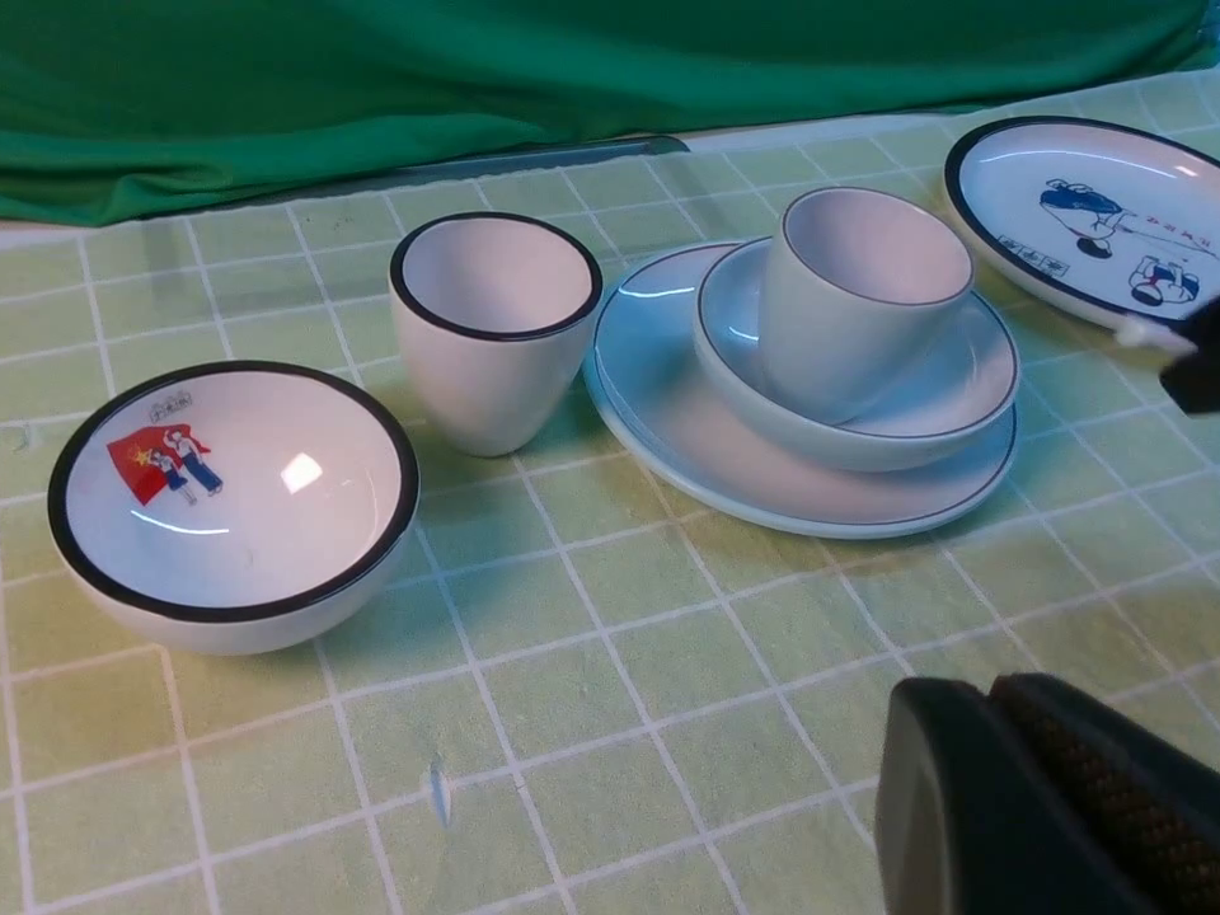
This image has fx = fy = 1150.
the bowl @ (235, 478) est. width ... 11.0cm
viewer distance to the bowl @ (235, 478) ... 41.1cm
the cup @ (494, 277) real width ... 6.9cm
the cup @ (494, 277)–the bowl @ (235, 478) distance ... 12.3cm
